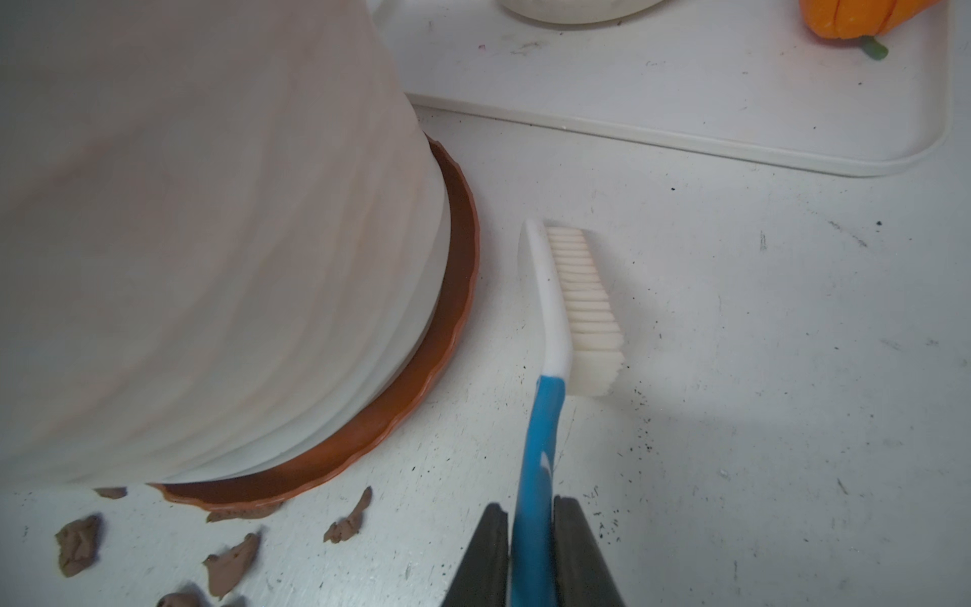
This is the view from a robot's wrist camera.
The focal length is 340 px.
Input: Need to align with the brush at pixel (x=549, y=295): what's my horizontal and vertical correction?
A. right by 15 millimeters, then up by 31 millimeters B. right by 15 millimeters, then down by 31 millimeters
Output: A
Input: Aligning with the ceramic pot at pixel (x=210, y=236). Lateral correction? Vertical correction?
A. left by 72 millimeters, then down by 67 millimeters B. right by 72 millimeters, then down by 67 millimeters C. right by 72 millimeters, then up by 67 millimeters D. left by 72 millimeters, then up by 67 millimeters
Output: D
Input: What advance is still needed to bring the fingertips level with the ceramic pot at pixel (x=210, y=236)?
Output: 15 millimeters
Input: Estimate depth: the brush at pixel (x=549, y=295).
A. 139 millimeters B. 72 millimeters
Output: A
